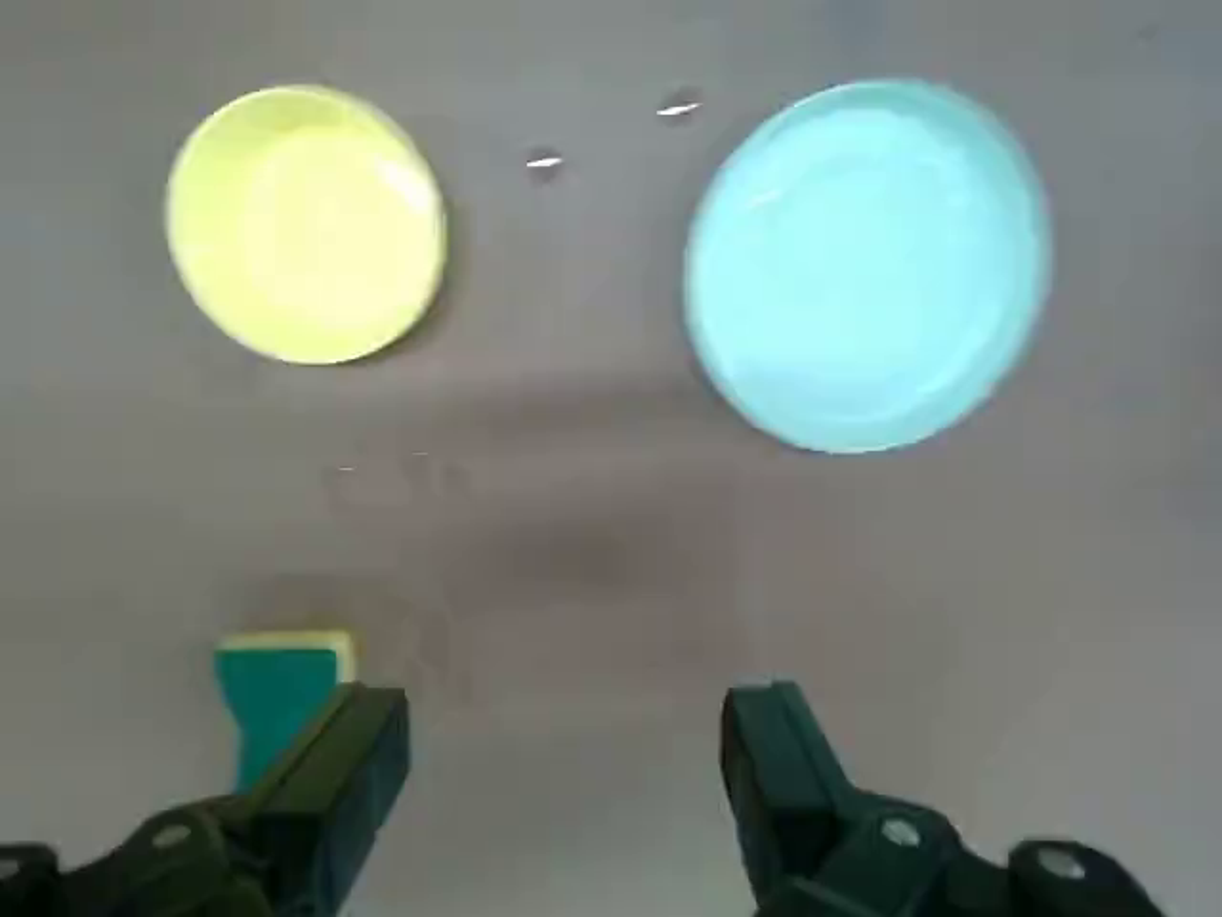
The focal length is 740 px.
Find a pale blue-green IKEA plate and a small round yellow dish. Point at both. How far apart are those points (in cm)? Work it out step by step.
Pale blue-green IKEA plate: pixel (871, 239), depth: about 38.9 cm
Small round yellow dish: pixel (302, 205), depth: about 36.5 cm
Gap across the image: about 29.1 cm
Depth gap = 38.9 - 36.5 = 2.4 cm
Distance = sqrt(gap across the image^2 + depth gap^2) = sqrt(29.1^2 + 2.4^2) = 29.2 cm
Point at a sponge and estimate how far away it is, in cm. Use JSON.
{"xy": [277, 679], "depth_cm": 41.0}
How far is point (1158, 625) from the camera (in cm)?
46.4
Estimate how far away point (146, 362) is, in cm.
38.7
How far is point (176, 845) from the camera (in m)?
0.089
